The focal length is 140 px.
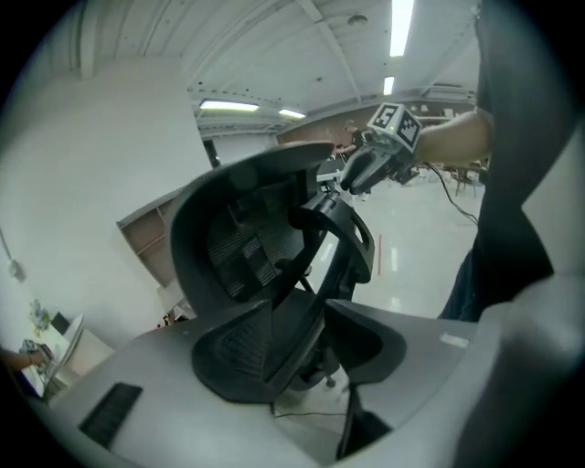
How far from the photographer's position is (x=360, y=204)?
9.303 feet

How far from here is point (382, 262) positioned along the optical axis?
141.1cm

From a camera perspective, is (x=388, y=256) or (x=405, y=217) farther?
(x=405, y=217)

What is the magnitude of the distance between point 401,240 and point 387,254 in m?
0.347

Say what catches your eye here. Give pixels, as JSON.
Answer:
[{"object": "chair", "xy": [266, 239]}]

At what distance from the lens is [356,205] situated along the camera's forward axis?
2.863 metres

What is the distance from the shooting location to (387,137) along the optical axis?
0.205m

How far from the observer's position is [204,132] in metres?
2.973

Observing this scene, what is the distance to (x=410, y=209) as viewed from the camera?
2.030 metres

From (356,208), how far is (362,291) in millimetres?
1942

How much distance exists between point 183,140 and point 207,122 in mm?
2691

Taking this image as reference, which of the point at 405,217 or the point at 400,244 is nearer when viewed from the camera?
the point at 400,244

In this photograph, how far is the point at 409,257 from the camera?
4.294 ft

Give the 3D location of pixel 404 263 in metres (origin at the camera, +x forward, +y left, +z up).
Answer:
(1.274, -1.223, -0.334)

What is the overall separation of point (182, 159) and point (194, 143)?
218mm

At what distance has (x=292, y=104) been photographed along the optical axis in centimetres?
333.2

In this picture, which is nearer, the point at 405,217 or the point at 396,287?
the point at 396,287

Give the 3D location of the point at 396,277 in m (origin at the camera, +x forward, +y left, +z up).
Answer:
(1.190, -1.045, -0.449)
